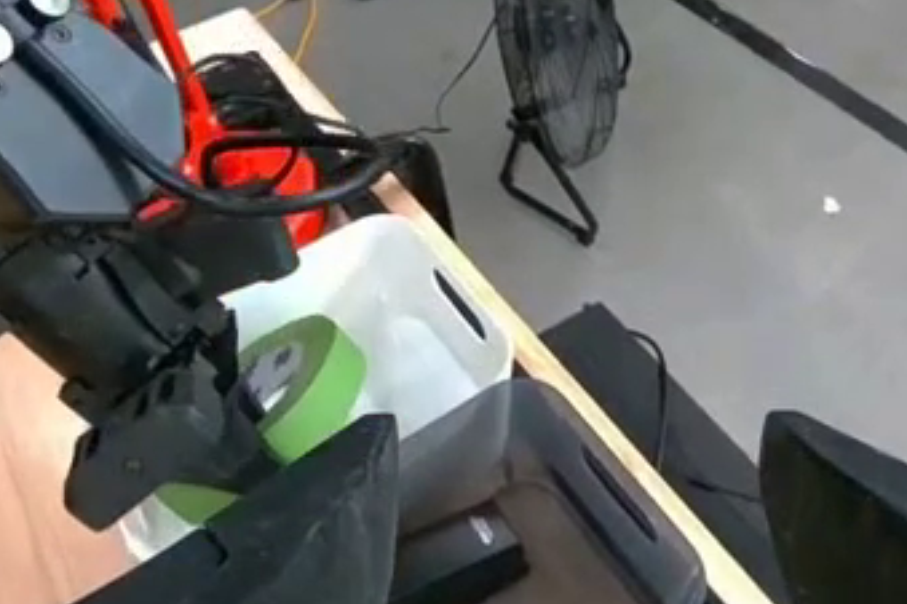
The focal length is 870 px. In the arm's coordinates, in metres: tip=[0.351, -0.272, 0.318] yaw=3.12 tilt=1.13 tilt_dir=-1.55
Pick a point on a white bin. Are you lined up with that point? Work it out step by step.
White bin: pixel (373, 281)
Spot straight below the gripper: below the picture
Error right in the picture ≈ -0.118 m
Error up in the picture ≈ 0.305 m
Picture right, in the arm's axes = (cos(yaw), sin(yaw)) = (cos(3.12), sin(3.12)) = (-1.000, 0.022)
Picture up, in the arm's axes = (-sin(yaw), cos(yaw)) = (-0.022, -1.000)
Move = error right · picture right + error up · picture up = -0.118 · (-1.000, 0.022) + 0.305 · (-0.022, -1.000) = (0.111, -0.308) m
Target = tip + move = (0.351, -0.272) + (0.111, -0.308) = (0.462, -0.580) m
Length of the move = √(0.111² + (-0.308)²) = 0.327 m
Lined up (within 0.02 m)? 0.327 ≥ 0.02, so no
